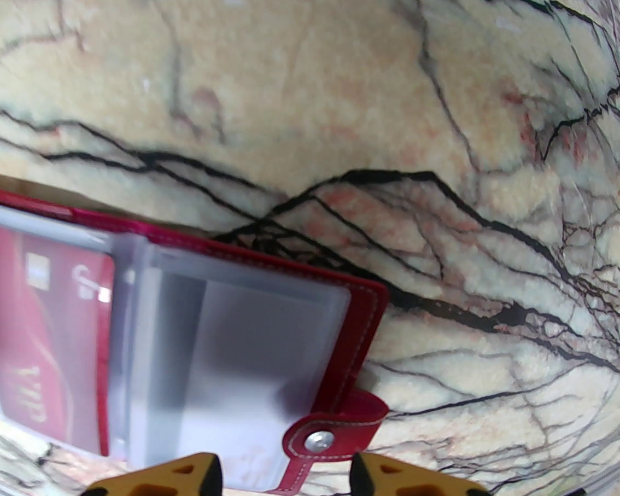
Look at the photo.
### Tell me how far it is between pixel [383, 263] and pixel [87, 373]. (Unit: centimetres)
10.4 cm

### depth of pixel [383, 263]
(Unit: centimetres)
11.6 cm

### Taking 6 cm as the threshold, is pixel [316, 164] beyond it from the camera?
Yes

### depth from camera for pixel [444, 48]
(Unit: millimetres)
100 mm

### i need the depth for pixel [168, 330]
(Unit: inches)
3.9 in

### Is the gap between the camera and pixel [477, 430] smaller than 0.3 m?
Yes

